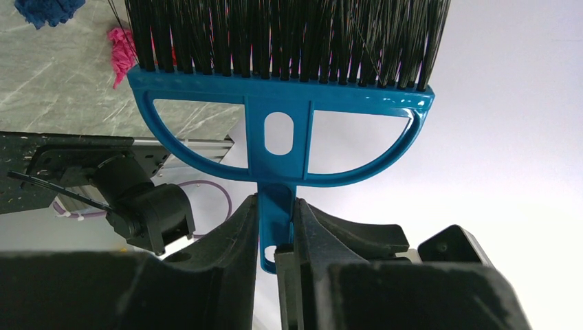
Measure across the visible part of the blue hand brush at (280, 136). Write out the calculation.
Actual size ≈ 10.0 cm
Edge pixels: (155, 136), (416, 136)
Size in the image = 416 - 155 = 261 px
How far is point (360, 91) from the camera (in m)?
0.100
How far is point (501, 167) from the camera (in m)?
0.495
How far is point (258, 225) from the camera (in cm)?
13.1
